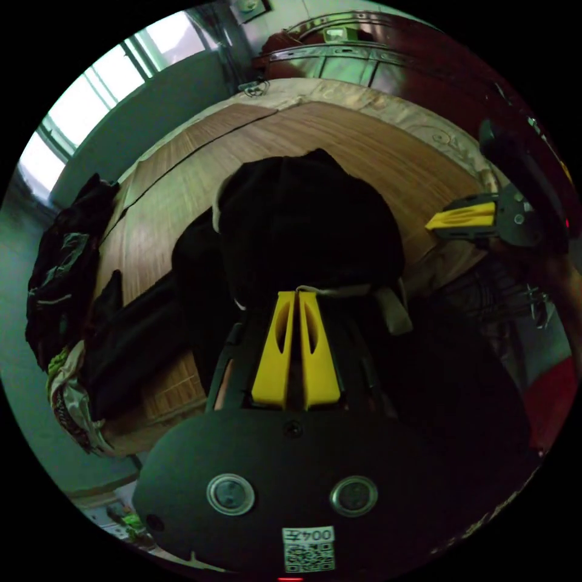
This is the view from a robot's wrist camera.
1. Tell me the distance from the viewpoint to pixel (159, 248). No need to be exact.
40 cm
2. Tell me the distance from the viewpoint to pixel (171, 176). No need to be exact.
52 cm
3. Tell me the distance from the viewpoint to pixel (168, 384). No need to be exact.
28 cm
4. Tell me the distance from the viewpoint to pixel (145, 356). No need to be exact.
29 cm
